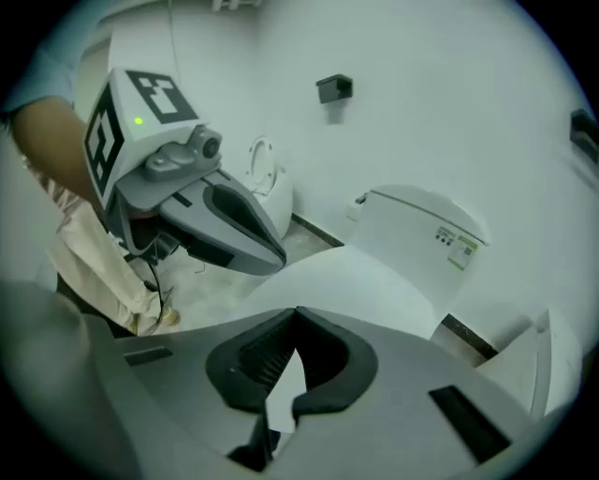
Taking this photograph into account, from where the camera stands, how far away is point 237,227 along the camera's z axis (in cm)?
10.6

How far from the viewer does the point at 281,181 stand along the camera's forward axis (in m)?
0.948

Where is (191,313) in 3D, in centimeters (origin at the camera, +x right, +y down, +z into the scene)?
(-64.1, 45.3, 66.7)

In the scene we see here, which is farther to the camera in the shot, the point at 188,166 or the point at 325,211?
the point at 325,211

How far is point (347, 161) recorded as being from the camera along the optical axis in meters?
0.747

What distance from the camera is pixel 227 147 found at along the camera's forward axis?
1.280 meters

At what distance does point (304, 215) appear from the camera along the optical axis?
1313 mm

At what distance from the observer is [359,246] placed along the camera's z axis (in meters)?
0.460

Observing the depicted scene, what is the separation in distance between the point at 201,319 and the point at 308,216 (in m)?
1.106

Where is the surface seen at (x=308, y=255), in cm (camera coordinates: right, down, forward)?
(7.5, 13.8, 109.0)

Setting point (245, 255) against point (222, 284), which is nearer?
point (245, 255)

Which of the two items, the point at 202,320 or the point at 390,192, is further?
the point at 202,320

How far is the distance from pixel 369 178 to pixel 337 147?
0.280 m

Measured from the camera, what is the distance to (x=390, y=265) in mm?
381

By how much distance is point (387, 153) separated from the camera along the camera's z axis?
0.550m

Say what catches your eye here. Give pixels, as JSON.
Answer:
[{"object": "lid", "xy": [360, 280]}]

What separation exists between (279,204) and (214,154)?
91.8 cm

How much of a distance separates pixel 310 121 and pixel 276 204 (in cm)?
64.1
